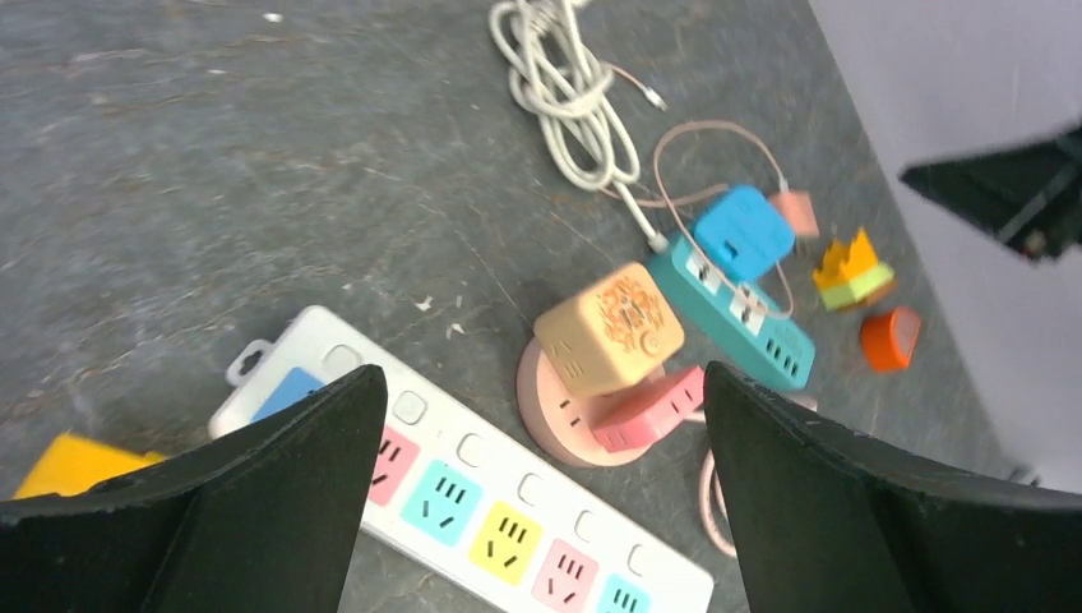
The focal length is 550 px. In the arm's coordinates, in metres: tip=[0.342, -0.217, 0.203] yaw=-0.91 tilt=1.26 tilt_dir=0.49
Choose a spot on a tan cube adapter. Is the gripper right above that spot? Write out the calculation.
Tan cube adapter: at (610, 326)
Spot straight below the gripper: (398, 437)
Error right in the image ≈ 0.093 m
Error up in the image ≈ 0.057 m
Image right, in the arm's axes = (cos(yaw), sin(yaw)) = (cos(-0.91), sin(-0.91)) = (0.614, -0.790)
Image up, in the arm's axes = (-sin(yaw), cos(yaw)) = (0.790, 0.614)
Move = error right × image right + error up × image up = 0.093 × (0.614, -0.790) + 0.057 × (0.790, 0.614) = (0.102, -0.038) m
Target = tip + move = (0.342, -0.217) + (0.102, -0.038) = (0.444, -0.255) m
Length of the move = √(0.102² + (-0.038)²) = 0.109 m
Lined up (within 0.02 m)? 0.109 ≥ 0.02, so no
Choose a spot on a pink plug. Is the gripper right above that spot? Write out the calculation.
Pink plug: at (651, 409)
Spot straight below the gripper: (398, 437)
Error right in the image ≈ 0.120 m
Error up in the image ≈ 0.016 m
Image right, in the arm's axes = (cos(yaw), sin(yaw)) = (cos(-0.91), sin(-0.91)) = (0.614, -0.790)
Image up, in the arm's axes = (-sin(yaw), cos(yaw)) = (0.790, 0.614)
Move = error right × image right + error up × image up = 0.120 × (0.614, -0.790) + 0.016 × (0.790, 0.614) = (0.086, -0.085) m
Target = tip + move = (0.342, -0.217) + (0.086, -0.085) = (0.428, -0.302) m
Length of the move = √(0.086² + (-0.085)²) = 0.121 m
Lined up (within 0.02 m)? 0.121 ≥ 0.02, so no
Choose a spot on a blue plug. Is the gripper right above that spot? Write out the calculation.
Blue plug: at (743, 234)
Spot straight below the gripper: (398, 437)
Error right in the image ≈ 0.232 m
Error up in the image ≈ 0.154 m
Image right, in the arm's axes = (cos(yaw), sin(yaw)) = (cos(-0.91), sin(-0.91)) = (0.614, -0.790)
Image up, in the arm's axes = (-sin(yaw), cos(yaw)) = (0.790, 0.614)
Move = error right × image right + error up × image up = 0.232 × (0.614, -0.790) + 0.154 × (0.790, 0.614) = (0.264, -0.089) m
Target = tip + move = (0.342, -0.217) + (0.264, -0.089) = (0.606, -0.306) m
Length of the move = √(0.264² + (-0.089)²) = 0.279 m
Lined up (within 0.02 m)? 0.279 ≥ 0.02, so no
